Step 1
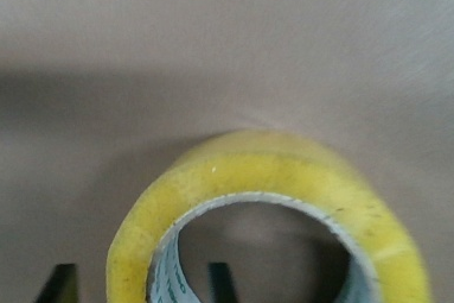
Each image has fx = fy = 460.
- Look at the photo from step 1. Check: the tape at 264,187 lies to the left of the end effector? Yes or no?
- no
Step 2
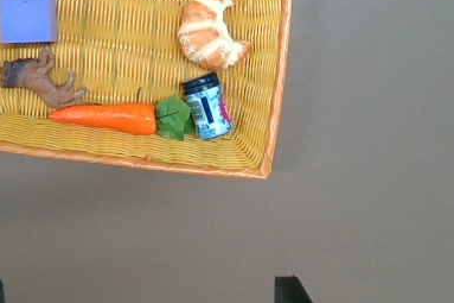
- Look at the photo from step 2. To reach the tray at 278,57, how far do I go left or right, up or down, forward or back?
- 0.145 m to the right, then 0.086 m up, then 0.406 m forward
